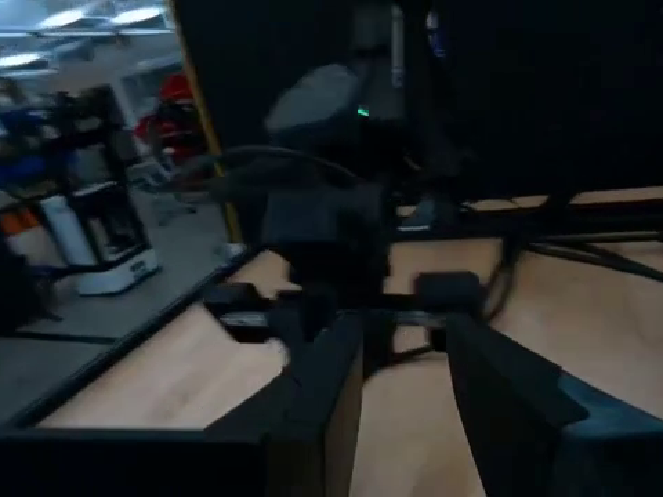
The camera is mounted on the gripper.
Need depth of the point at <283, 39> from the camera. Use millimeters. It's 1252 millimeters away.
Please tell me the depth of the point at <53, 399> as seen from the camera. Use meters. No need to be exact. About 0.54 meters.
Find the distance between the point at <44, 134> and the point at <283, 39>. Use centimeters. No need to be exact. My estimate is 224 centimeters.
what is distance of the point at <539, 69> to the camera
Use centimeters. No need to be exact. 68 centimeters, roughly.
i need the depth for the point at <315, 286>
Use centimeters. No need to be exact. 28 centimeters, roughly.
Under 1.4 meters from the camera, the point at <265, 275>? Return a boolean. true
